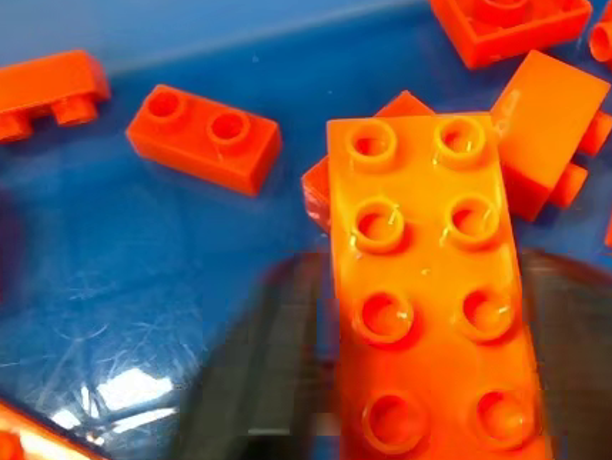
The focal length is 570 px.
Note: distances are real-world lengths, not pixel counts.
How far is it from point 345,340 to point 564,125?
0.069m

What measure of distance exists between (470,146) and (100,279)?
0.085 m

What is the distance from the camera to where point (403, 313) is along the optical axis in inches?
3.58

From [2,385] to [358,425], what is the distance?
3.07 inches

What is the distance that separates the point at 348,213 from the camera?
10.1 centimetres

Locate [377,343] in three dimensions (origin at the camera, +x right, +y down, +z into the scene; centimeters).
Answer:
(1.1, 1.8, 8.8)

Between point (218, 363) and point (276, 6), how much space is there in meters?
0.102

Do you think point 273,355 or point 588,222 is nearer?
point 273,355

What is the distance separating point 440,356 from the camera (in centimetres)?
8.8

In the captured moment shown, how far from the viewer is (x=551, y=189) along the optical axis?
0.112 meters

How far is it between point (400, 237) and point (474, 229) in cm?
1.4

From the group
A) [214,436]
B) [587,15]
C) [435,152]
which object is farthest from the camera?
[587,15]

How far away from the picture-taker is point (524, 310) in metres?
0.091

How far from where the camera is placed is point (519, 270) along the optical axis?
0.312 ft

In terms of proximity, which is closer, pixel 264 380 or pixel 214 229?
pixel 264 380

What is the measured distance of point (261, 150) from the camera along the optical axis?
0.422ft

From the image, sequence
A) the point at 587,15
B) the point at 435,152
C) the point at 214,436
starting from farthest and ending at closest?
the point at 587,15, the point at 435,152, the point at 214,436

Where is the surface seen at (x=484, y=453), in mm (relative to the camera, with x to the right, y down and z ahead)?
(26, 33, 81)

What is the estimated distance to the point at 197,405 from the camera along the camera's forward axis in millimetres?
71

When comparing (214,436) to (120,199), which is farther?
(120,199)

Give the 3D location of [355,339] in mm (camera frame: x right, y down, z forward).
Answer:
(8, 18, 91)

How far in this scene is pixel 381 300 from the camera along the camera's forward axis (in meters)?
0.093

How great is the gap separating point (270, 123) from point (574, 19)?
0.081 metres
